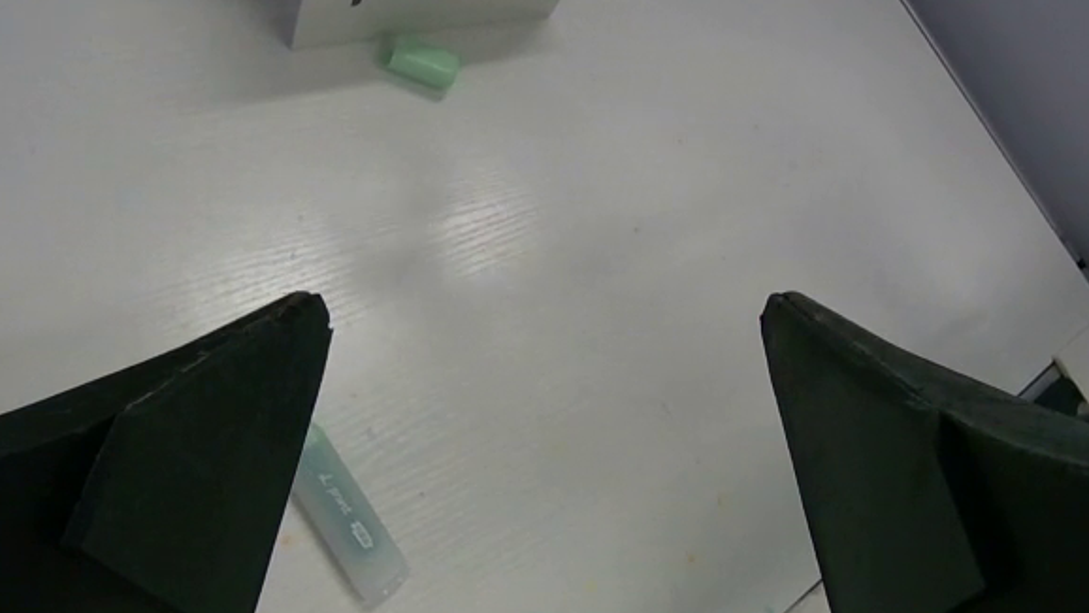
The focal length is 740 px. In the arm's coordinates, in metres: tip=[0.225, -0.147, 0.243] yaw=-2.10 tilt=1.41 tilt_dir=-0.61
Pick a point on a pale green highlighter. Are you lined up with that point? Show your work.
Pale green highlighter: at (351, 527)
Going straight down, the gripper lands at: (345, 485)
Offset right in the picture ≈ 0.004 m
Offset up in the picture ≈ -0.017 m
Picture right, in the arm's axes = (cos(yaw), sin(yaw)) = (cos(-2.10), sin(-2.10)) = (-0.505, -0.863)
Picture up, in the arm's axes = (-sin(yaw), cos(yaw)) = (0.863, -0.505)
Move = offset right * picture right + offset up * picture up = 0.004 * (-0.505, -0.863) + (-0.017) * (0.863, -0.505) = (-0.017, 0.005) m
New position = tip + move = (0.225, -0.147) + (-0.017, 0.005) = (0.208, -0.142) m
Length of the move = sqrt((-0.017)^2 + 0.005^2) = 0.018 m
Lined up (within 0.02 m)? 0.018 < 0.02, so yes
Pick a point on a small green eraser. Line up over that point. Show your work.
Small green eraser: at (421, 63)
Going straight down, the gripper lands at: (345, 485)
Offset right in the picture ≈ 0.009 m
Offset up in the picture ≈ 0.239 m
Picture right, in the arm's axes = (cos(yaw), sin(yaw)) = (cos(-2.10), sin(-2.10)) = (-0.505, -0.863)
Picture up, in the arm's axes = (-sin(yaw), cos(yaw)) = (0.863, -0.505)
Move = offset right * picture right + offset up * picture up = 0.009 * (-0.505, -0.863) + 0.239 * (0.863, -0.505) = (0.202, -0.128) m
New position = tip + move = (0.225, -0.147) + (0.202, -0.128) = (0.427, -0.275) m
Length of the move = sqrt(0.202^2 + (-0.128)^2) = 0.239 m
Already lined up (within 0.02 m)? 0.239 >= 0.02, so no
